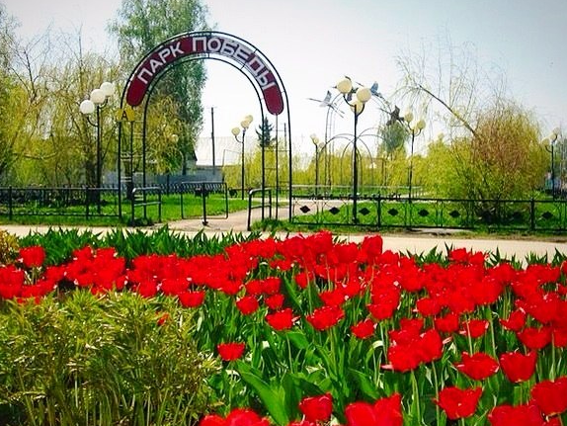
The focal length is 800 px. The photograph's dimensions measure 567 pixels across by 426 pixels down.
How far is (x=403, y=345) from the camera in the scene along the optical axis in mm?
2465

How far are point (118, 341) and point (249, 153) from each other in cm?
3785

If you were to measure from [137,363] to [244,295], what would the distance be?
1.59 meters

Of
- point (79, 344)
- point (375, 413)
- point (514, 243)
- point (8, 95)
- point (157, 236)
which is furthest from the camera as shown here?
point (8, 95)

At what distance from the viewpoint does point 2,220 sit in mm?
17450

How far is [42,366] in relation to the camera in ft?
8.38

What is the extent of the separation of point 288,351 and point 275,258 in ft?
6.89

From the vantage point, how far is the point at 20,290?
3.37m

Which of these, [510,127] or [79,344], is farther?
[510,127]

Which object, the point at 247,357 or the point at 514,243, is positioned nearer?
the point at 247,357

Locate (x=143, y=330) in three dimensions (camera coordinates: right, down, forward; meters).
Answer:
(-0.46, 0.39, 2.61)

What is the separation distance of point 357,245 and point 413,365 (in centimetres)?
261

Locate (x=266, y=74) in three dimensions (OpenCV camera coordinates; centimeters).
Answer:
(-33, -260, 1521)

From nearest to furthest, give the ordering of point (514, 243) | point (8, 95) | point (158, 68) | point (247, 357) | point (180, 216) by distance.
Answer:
point (247, 357), point (514, 243), point (158, 68), point (180, 216), point (8, 95)

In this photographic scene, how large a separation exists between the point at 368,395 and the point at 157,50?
44.3 ft

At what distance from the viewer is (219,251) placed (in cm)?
667

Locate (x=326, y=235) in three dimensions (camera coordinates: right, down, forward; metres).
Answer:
(0.27, 0.14, 5.00)

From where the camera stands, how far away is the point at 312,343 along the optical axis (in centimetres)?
348

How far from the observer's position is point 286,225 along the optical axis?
48.7 ft

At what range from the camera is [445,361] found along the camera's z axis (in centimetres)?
332

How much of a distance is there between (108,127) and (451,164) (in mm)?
14701

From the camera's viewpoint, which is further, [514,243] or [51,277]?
[514,243]

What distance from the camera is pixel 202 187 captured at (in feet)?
54.2
